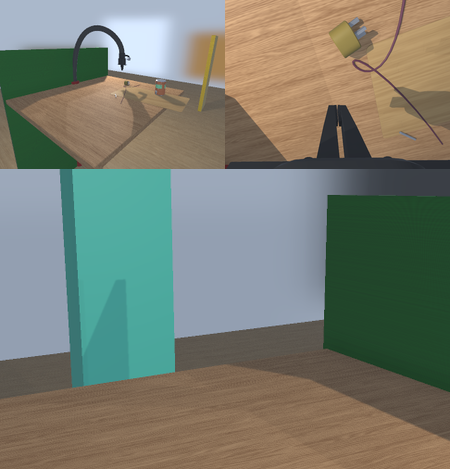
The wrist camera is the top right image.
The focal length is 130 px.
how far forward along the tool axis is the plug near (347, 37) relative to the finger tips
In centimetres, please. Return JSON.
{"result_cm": 9.6}
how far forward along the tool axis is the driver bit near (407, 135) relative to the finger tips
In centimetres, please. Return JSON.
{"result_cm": 13.8}
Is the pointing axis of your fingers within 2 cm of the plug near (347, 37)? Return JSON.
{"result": false}
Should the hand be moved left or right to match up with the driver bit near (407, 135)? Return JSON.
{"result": "right"}
